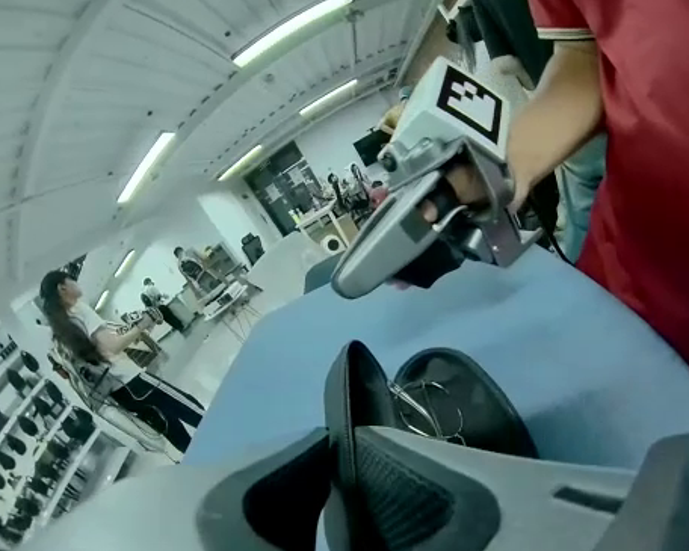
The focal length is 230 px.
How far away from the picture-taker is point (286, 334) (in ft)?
1.52

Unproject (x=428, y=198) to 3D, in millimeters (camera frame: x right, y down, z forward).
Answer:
(57, -54, 153)

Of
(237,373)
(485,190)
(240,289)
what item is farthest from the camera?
(240,289)

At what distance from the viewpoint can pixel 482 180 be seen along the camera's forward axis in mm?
142

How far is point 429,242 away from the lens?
6.04 inches

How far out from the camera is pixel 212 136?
357.4cm

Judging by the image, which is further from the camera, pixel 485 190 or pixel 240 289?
pixel 240 289

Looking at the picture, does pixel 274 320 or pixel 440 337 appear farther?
pixel 274 320

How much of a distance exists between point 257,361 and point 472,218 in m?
0.45

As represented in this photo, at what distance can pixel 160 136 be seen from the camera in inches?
77.56

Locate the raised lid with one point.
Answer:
(351,388)

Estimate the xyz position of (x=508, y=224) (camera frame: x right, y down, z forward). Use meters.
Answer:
(0.133, -0.046, 0.166)

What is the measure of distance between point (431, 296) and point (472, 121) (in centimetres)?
24.6

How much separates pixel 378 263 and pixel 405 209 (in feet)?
0.13

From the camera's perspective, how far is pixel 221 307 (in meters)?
1.84

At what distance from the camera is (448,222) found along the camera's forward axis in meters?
0.15

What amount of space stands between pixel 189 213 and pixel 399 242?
225.17 inches

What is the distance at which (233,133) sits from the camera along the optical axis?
13.106 feet
